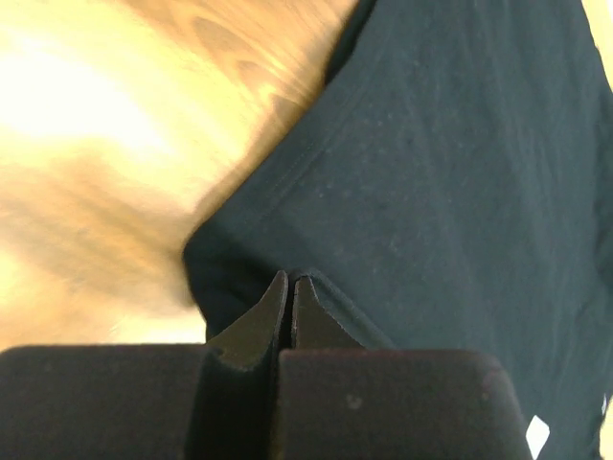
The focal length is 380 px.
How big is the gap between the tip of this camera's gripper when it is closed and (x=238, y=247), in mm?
56

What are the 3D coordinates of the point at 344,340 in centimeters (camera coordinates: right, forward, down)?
(0.8, 8.3, 2.3)

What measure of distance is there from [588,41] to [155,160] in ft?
1.341

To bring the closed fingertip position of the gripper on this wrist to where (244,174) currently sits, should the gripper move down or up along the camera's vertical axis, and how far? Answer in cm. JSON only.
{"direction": "up", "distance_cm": 5.0}

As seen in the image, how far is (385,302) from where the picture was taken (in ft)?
0.879

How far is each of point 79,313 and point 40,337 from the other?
0.017m

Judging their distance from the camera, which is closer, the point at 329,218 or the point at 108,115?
the point at 108,115

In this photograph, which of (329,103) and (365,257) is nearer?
(329,103)

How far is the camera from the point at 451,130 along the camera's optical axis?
0.269 m

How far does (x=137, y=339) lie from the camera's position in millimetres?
181

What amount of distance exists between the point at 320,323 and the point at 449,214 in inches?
8.63

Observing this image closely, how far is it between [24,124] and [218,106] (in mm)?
80

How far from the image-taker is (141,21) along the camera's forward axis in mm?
161

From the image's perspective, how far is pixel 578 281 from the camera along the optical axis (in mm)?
421

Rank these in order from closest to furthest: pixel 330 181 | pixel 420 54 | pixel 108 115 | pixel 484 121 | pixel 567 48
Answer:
pixel 108 115
pixel 330 181
pixel 420 54
pixel 484 121
pixel 567 48

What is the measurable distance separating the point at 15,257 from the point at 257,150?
0.116 metres

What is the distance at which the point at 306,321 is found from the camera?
0.095 m

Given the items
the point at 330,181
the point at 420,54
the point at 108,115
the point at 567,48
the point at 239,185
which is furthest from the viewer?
the point at 567,48

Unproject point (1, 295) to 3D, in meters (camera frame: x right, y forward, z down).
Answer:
(-0.125, 0.150, 0.025)

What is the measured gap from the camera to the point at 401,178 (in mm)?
249

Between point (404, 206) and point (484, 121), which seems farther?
point (484, 121)

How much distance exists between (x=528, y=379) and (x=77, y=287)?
0.428 meters

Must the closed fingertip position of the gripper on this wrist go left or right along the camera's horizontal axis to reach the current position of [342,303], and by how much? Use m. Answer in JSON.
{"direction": "right", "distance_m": 0.028}

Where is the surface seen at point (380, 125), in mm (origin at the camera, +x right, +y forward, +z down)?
(44, 232, -68)

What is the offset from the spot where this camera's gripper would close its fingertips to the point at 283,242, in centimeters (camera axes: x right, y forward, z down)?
(-0.8, 6.1, -1.4)

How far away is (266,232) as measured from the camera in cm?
20.2

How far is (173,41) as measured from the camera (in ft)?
0.553
